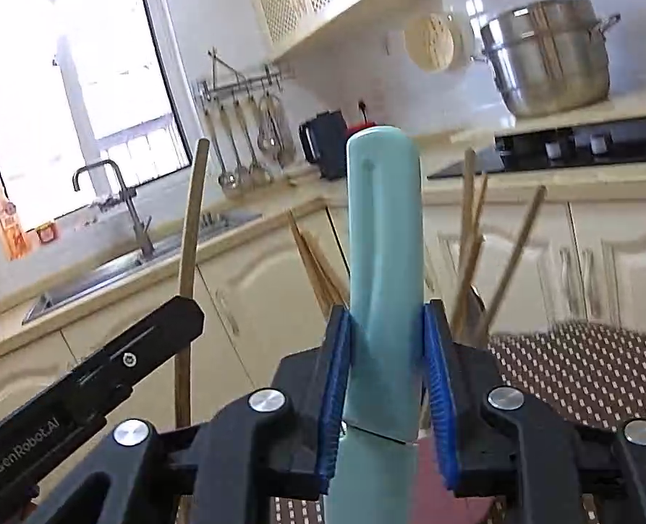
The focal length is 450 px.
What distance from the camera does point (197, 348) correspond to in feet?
3.943

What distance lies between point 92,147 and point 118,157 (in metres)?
0.125

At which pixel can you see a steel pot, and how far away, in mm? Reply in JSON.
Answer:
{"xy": [551, 60], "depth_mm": 763}

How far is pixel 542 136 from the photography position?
85.7 cm

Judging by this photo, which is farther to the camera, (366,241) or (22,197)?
(22,197)

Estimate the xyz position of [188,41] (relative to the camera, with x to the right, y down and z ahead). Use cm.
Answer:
(-58.5, -88.2, 162.7)

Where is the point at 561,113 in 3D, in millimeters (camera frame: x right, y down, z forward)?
(493, -302, 796)

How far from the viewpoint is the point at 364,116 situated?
192.7 cm

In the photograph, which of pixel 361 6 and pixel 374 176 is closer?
pixel 374 176

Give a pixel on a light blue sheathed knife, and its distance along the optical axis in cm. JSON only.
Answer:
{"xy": [381, 306], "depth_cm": 11.3}

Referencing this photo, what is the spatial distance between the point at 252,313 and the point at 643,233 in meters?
1.010

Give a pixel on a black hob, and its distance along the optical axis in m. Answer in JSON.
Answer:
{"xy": [621, 139], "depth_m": 0.681}

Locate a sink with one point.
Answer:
[129, 262]

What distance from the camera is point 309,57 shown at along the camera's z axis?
6.102 ft

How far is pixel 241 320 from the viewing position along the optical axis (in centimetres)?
125.8

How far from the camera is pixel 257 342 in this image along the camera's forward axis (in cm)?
128.7

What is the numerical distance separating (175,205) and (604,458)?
1.772 metres

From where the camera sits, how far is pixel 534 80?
807 millimetres

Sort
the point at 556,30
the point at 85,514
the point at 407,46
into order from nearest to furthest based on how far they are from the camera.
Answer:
the point at 85,514, the point at 556,30, the point at 407,46

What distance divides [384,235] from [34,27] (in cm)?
201.9

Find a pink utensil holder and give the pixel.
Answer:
(448,501)

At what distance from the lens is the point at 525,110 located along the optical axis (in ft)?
2.842
